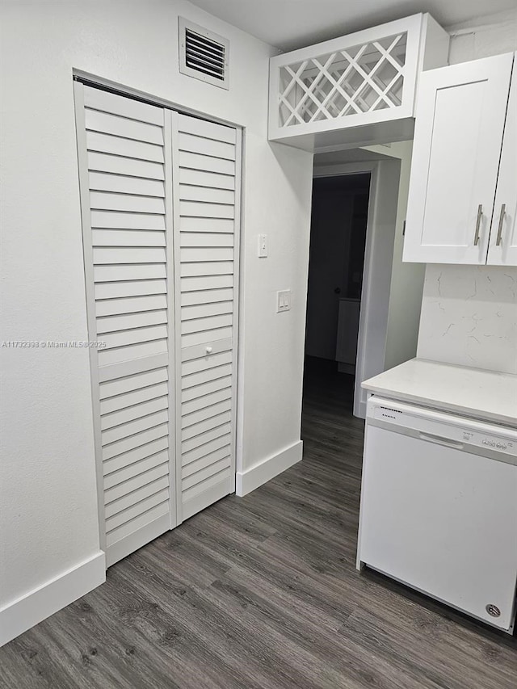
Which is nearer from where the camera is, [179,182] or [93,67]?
[93,67]

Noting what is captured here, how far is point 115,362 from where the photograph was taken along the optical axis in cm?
200

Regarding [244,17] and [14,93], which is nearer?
[14,93]

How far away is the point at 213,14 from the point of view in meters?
2.10

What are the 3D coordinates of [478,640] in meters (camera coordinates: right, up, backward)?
(0.85, -1.14, -1.83)

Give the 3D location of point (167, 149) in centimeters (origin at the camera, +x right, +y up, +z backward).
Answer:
(-39, 84, -204)

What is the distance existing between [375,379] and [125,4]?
69.9 inches

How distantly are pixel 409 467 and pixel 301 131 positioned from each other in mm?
1680

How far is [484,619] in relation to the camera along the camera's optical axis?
6.08 ft

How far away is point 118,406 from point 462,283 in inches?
68.4

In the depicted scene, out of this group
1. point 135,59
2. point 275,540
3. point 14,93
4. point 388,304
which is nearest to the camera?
point 14,93

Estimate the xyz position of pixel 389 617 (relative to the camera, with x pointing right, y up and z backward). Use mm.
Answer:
(534, -1112, -1933)

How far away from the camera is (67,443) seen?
6.04 ft

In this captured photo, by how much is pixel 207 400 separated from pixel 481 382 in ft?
4.38

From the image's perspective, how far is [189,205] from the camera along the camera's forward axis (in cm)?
220

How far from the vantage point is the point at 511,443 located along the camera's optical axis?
5.56 feet

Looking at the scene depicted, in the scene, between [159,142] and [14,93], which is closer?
[14,93]

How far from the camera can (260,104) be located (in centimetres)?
245

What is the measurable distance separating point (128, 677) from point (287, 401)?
5.67ft

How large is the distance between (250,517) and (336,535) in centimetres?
47

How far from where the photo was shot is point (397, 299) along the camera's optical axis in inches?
147

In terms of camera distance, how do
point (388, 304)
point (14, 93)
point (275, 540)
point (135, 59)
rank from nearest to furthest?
1. point (14, 93)
2. point (135, 59)
3. point (275, 540)
4. point (388, 304)

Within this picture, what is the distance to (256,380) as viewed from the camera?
109 inches
